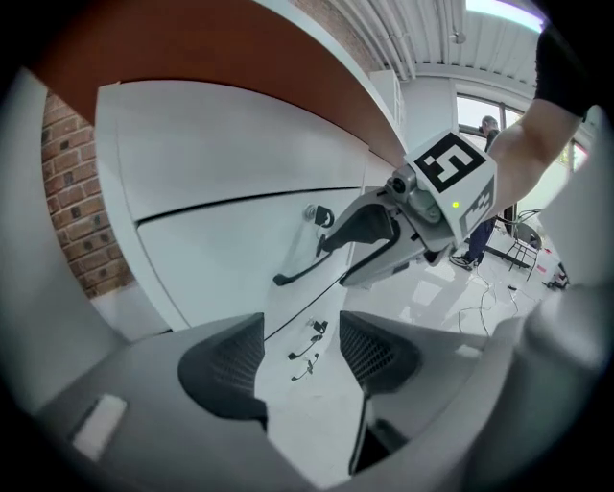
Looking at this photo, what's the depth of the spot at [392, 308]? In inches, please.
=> 25.2
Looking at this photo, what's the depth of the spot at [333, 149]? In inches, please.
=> 6.0
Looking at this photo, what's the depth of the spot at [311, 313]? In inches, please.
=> 10.7
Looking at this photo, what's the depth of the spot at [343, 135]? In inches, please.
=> 6.2
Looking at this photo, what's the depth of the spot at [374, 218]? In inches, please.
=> 6.8
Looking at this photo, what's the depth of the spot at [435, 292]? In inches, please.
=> 24.0
